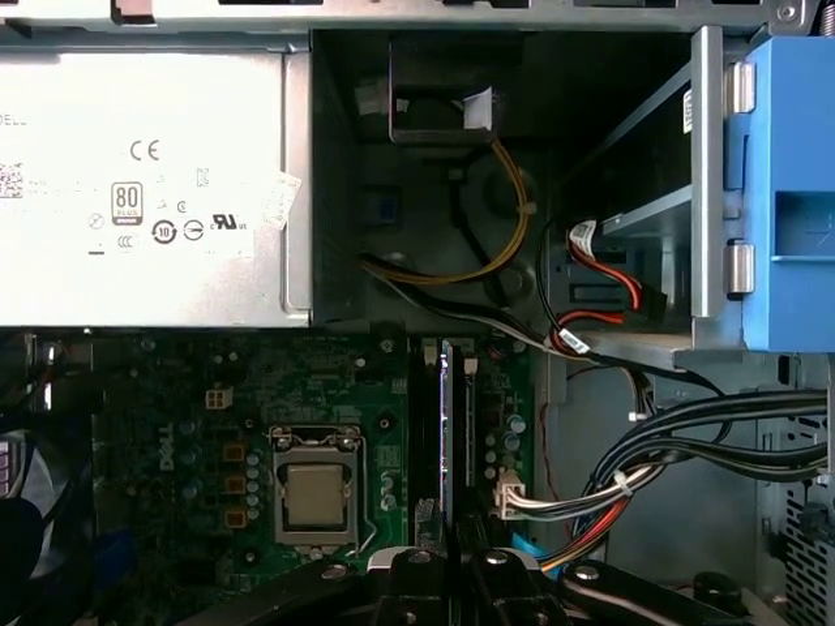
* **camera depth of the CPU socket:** 11.0 in
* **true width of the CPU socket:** 1.8 in
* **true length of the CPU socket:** 2.6 in
